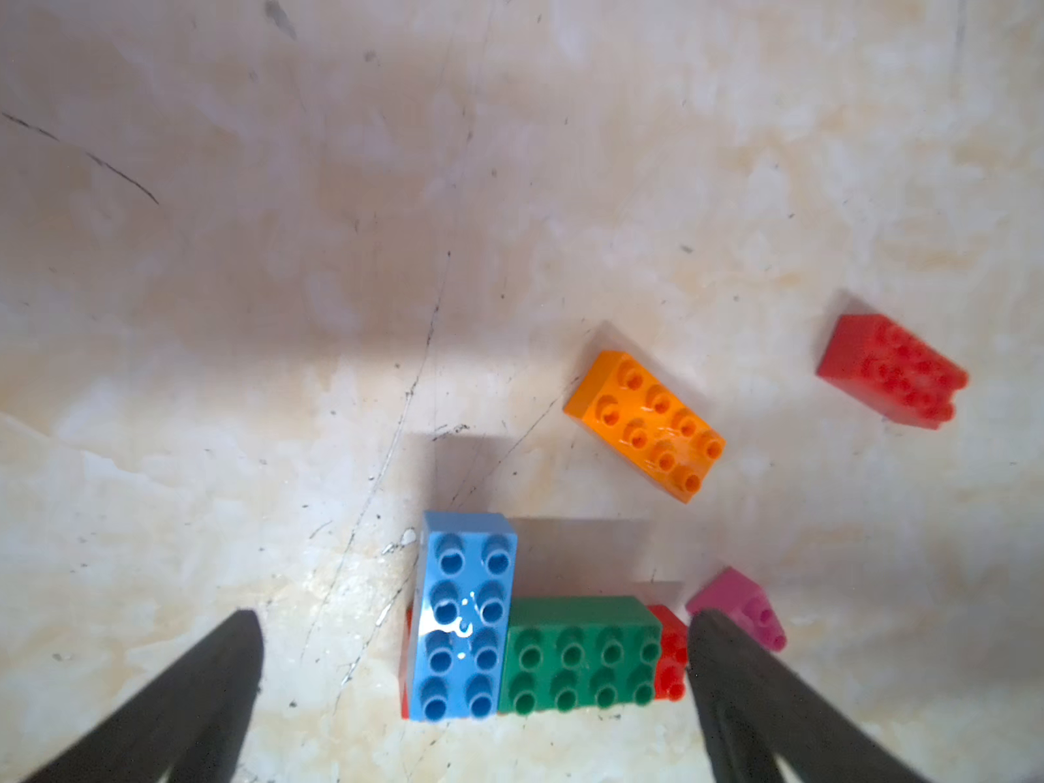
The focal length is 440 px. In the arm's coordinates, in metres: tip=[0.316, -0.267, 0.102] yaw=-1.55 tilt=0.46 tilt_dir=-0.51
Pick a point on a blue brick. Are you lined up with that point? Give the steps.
Blue brick: at (461, 577)
Where the gripper would land: (433, 536)
Offset right in the image ≈ 0.009 m
Offset up in the image ≈ -0.014 m
Image right, in the arm's axes = (cos(yaw), sin(yaw)) = (cos(-1.55), sin(-1.55)) = (0.021, -1.000)
Image up, in the arm's axes = (-sin(yaw), cos(yaw)) = (1.000, 0.021)
Move = offset right * image right + offset up * image up = 0.009 * (0.021, -1.000) + (-0.014) * (1.000, 0.021) = (-0.014, -0.009) m
Goal = tip + move = (0.316, -0.267) + (-0.014, -0.009) = (0.302, -0.276) m
Length of the move = sqrt((-0.014)^2 + (-0.009)^2) = 0.017 m
Lined up (within 0.02 m)? 0.017 < 0.02, so yes
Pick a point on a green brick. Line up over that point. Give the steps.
Green brick: at (583, 654)
Where the gripper would land: (433, 536)
Offset right in the image ≈ 0.055 m
Offset up in the image ≈ -0.046 m
Image right, in the arm's axes = (cos(yaw), sin(yaw)) = (cos(-1.55), sin(-1.55)) = (0.021, -1.000)
Image up, in the arm's axes = (-sin(yaw), cos(yaw)) = (1.000, 0.021)
Move = offset right * image right + offset up * image up = 0.055 * (0.021, -1.000) + (-0.046) * (1.000, 0.021) = (-0.045, -0.056) m
Goal = tip + move = (0.316, -0.267) + (-0.045, -0.056) = (0.271, -0.323) m
Length of the move = sqrt((-0.045)^2 + (-0.056)^2) = 0.072 m
Lined up before the move (within 0.02 m)? 0.072 >= 0.02, so no
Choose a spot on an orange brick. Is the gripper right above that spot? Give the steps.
Orange brick: at (647, 424)
Where the gripper would land: (433, 536)
Offset right in the image ≈ 0.091 m
Offset up in the image ≈ 0.030 m
Image right, in the arm's axes = (cos(yaw), sin(yaw)) = (cos(-1.55), sin(-1.55)) = (0.021, -1.000)
Image up, in the arm's axes = (-sin(yaw), cos(yaw)) = (1.000, 0.021)
Move = offset right * image right + offset up * image up = 0.091 * (0.021, -1.000) + 0.030 * (1.000, 0.021) = (0.032, -0.090) m
Goal = tip + move = (0.316, -0.267) + (0.032, -0.090) = (0.348, -0.357) m
Length of the move = sqrt(0.032^2 + (-0.090)^2) = 0.096 m
Lined up (within 0.02 m)? 0.096 >= 0.02, so no
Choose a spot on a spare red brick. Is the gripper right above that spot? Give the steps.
Spare red brick: at (892, 370)
Where the gripper would land: (433, 536)
Offset right in the image ≈ 0.216 m
Offset up in the image ≈ 0.050 m
Image right, in the arm's axes = (cos(yaw), sin(yaw)) = (cos(-1.55), sin(-1.55)) = (0.021, -1.000)
Image up, in the arm's axes = (-sin(yaw), cos(yaw)) = (1.000, 0.021)
Move = offset right * image right + offset up * image up = 0.216 * (0.021, -1.000) + 0.050 * (1.000, 0.021) = (0.055, -0.215) m
Goal = tip + move = (0.316, -0.267) + (0.055, -0.215) = (0.371, -0.482) m
Length of the move = sqrt(0.055^2 + (-0.215)^2) = 0.222 m
Lined up (within 0.02 m)? 0.222 >= 0.02, so no
